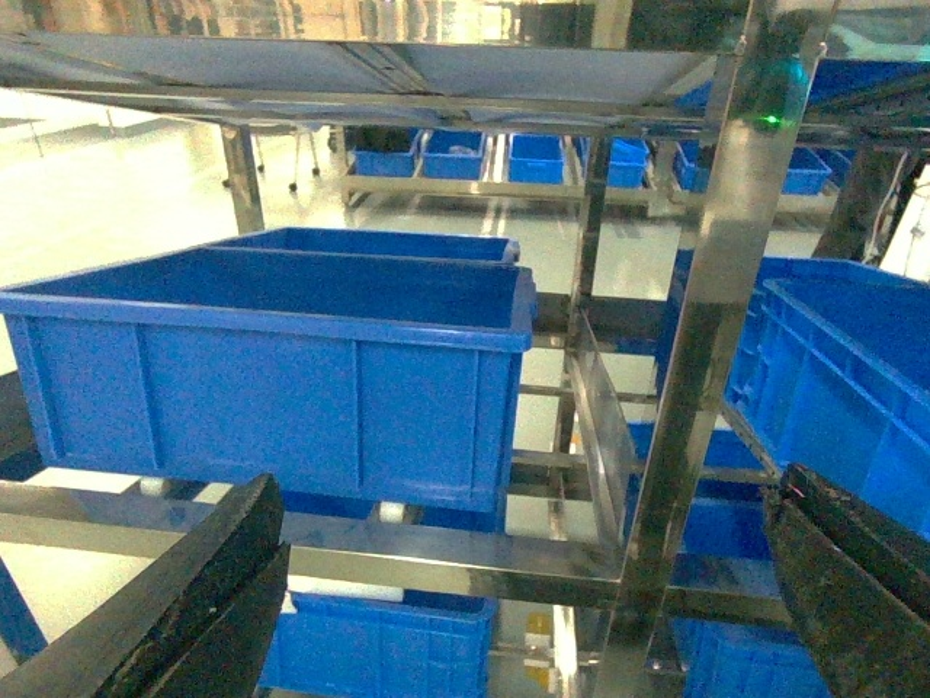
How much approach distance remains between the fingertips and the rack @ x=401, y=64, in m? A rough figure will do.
about 0.37 meters
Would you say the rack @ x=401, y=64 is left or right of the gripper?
left
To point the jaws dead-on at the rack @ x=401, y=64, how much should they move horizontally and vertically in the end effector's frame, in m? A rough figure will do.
left by 0.06 meters / up by 0.04 meters
